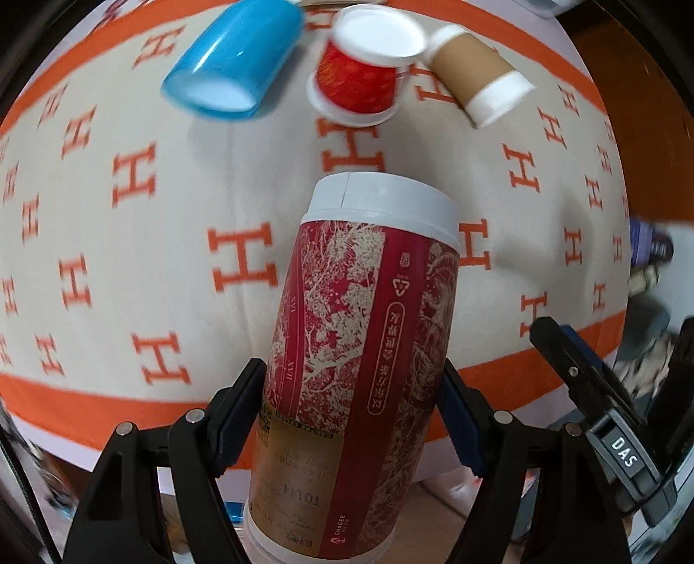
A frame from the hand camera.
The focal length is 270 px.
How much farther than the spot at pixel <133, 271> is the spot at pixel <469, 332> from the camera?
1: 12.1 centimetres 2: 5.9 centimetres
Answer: 2
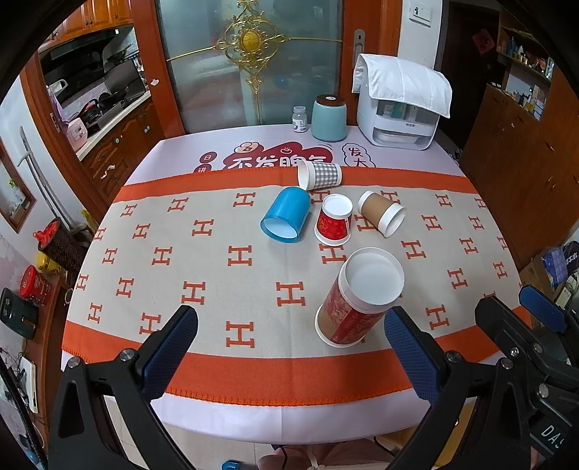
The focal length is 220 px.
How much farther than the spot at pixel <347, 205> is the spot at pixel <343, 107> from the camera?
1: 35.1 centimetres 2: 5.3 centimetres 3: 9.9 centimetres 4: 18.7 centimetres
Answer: 4
